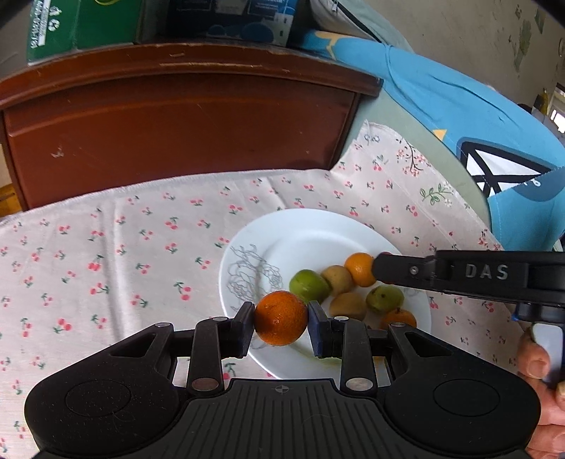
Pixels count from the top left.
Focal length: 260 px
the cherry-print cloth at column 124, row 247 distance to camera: 21.3 cm
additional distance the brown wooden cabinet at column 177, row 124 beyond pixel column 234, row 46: 4.9 cm
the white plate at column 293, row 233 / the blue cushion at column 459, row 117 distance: 23.7 cm
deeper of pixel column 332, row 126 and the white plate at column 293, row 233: pixel column 332, row 126
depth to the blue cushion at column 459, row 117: 22.5 cm
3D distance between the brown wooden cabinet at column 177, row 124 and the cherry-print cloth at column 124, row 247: 13.7 cm
